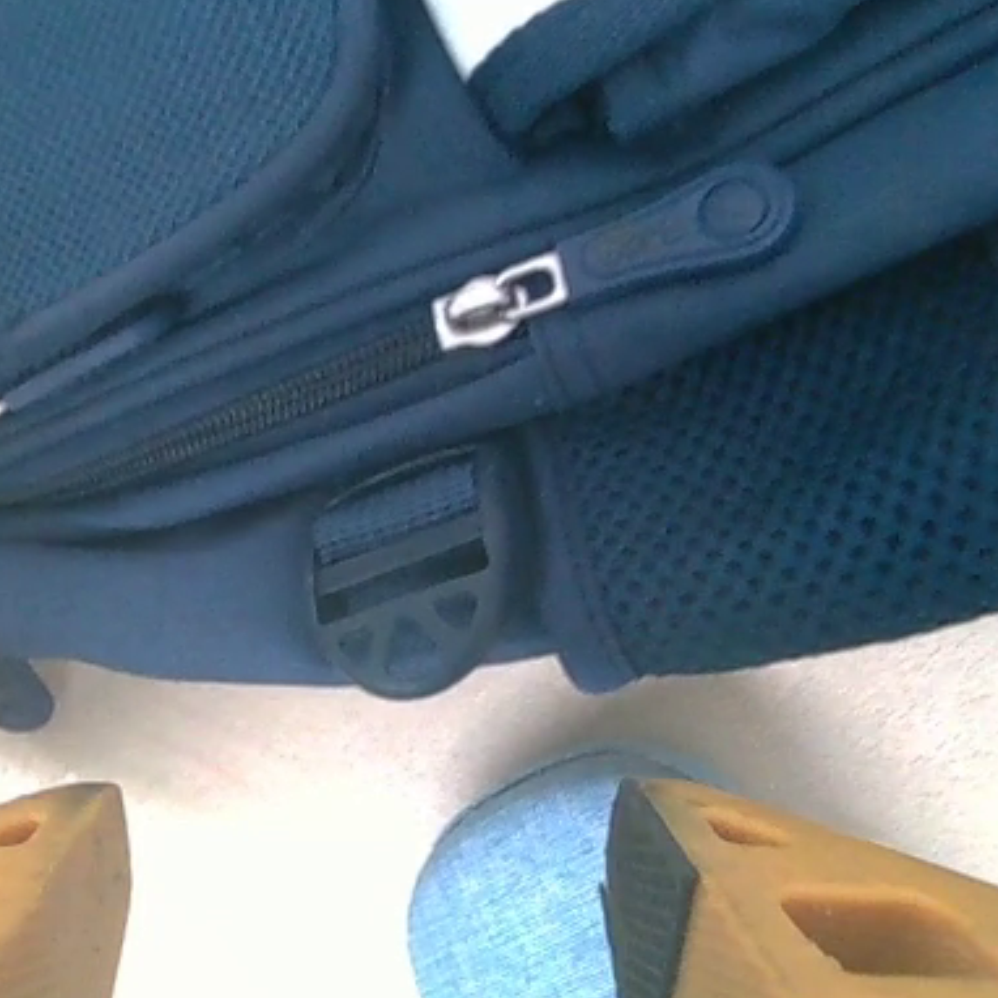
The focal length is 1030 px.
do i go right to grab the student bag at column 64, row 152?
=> No
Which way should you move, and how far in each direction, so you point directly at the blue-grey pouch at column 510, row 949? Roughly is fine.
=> Move 20 millimeters to the right and 61 millimeters down to align with the blue-grey pouch at column 510, row 949.
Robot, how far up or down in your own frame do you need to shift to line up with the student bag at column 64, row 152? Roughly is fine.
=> You need 46 millimeters up.
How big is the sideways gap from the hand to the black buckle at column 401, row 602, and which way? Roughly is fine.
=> Estimate: 3 millimeters to the right.
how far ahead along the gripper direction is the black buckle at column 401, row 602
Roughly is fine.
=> The black buckle at column 401, row 602: 42 millimeters.
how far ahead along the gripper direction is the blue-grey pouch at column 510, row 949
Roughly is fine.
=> Around 35 millimeters forward.
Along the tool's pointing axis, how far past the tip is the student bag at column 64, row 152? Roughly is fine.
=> Around 81 millimeters to go.
